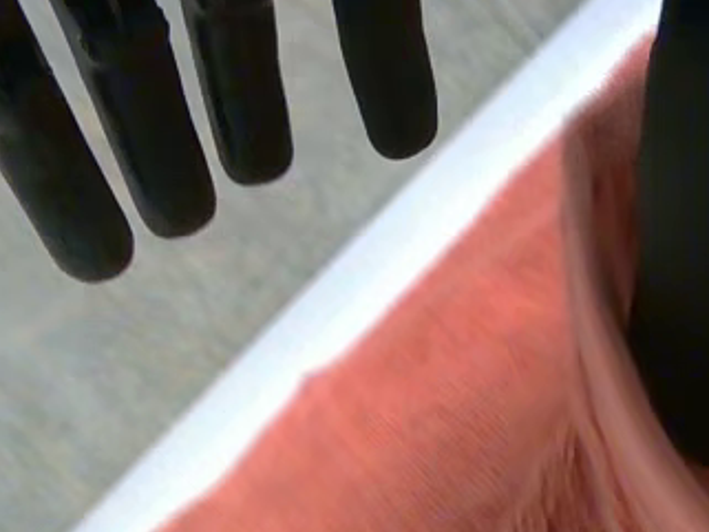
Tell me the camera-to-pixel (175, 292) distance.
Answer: 64cm
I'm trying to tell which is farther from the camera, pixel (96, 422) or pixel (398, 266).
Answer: pixel (96, 422)
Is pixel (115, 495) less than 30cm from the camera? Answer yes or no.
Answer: no
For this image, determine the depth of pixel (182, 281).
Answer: 64cm
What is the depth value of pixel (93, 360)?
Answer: 63cm
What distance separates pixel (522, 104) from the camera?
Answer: 56cm
